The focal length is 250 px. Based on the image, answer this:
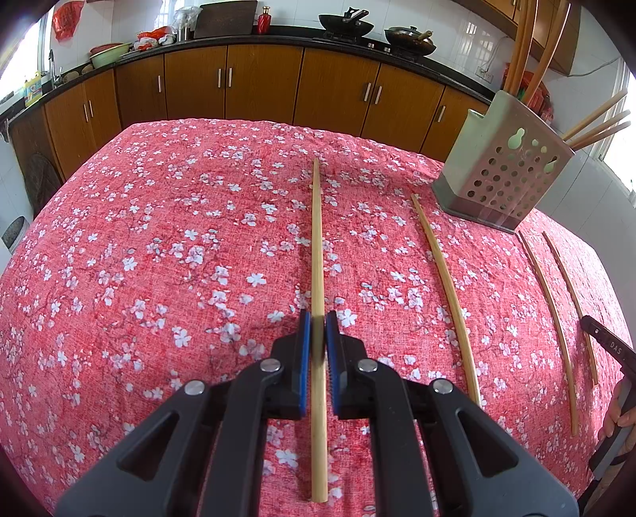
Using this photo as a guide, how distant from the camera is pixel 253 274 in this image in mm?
141

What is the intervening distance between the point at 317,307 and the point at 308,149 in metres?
0.190

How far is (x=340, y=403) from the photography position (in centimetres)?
6.6

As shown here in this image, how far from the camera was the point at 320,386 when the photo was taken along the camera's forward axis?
10.5cm

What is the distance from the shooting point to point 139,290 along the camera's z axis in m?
0.118

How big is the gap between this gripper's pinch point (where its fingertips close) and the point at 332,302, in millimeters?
16

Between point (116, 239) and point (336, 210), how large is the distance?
0.572ft

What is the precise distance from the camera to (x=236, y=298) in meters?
0.129

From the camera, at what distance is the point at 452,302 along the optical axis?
0.149 m

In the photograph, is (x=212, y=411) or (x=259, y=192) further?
(x=259, y=192)

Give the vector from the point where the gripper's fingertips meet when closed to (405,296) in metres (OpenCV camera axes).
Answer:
(0.058, -0.011, 0.019)

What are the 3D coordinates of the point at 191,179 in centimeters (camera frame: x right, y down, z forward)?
(-11.1, -7.1, 18.8)

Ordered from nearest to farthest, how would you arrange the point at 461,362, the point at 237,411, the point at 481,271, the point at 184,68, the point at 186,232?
the point at 237,411 → the point at 461,362 → the point at 186,232 → the point at 481,271 → the point at 184,68

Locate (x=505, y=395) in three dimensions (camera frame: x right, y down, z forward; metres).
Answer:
(0.129, 0.093, 0.110)

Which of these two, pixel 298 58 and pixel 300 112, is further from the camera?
pixel 300 112

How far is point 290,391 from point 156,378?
7.7cm

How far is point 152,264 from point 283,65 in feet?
3.955

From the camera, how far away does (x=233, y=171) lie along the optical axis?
20.3cm

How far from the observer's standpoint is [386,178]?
0.241 metres

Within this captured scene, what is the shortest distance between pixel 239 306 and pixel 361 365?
0.250ft

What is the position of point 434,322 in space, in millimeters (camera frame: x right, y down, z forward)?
(76, 40, 141)

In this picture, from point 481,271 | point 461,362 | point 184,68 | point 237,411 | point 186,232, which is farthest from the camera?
point 184,68

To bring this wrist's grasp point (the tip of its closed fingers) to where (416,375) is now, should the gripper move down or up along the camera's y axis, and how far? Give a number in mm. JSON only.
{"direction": "down", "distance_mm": 30}

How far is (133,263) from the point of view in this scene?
127mm

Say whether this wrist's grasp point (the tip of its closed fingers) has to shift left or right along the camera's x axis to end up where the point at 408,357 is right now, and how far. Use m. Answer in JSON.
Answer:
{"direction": "right", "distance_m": 0.052}

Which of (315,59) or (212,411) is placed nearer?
(212,411)

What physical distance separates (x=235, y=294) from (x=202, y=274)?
1.00 inches
